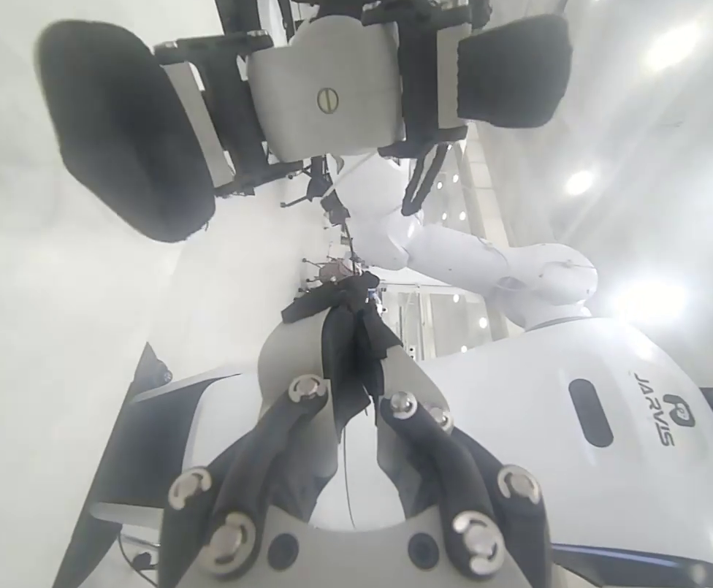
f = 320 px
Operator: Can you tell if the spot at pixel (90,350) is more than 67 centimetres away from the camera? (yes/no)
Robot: No
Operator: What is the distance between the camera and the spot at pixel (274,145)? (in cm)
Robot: Depth: 14.6 centimetres.
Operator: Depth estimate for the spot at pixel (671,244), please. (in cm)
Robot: 345.6 centimetres from the camera.
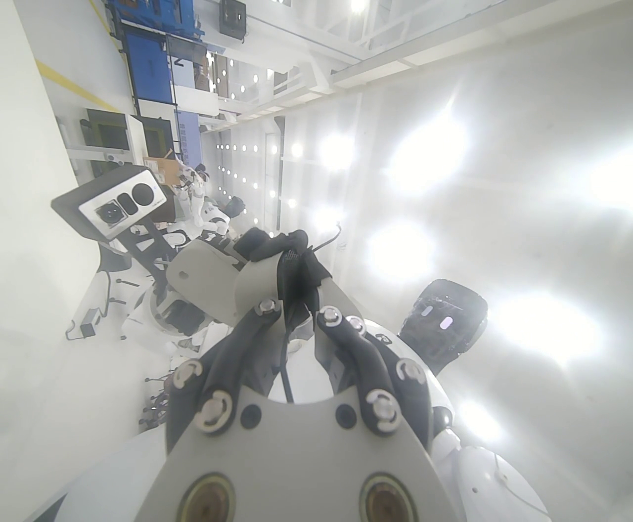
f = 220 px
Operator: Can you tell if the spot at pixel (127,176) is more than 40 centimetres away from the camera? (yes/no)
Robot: No
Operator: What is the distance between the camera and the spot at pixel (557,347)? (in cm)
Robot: Depth: 255.8 centimetres.
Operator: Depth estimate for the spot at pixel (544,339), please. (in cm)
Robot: 264.0 centimetres from the camera.
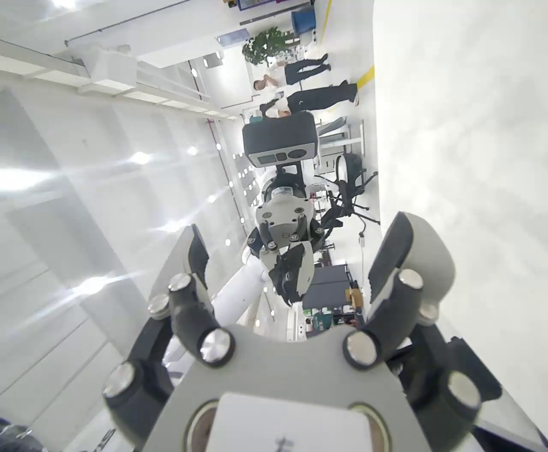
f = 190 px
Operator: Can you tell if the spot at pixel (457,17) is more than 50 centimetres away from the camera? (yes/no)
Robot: No
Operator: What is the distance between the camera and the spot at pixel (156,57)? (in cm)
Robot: Depth: 428.9 centimetres.
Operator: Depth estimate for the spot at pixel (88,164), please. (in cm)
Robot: 375.1 centimetres from the camera.
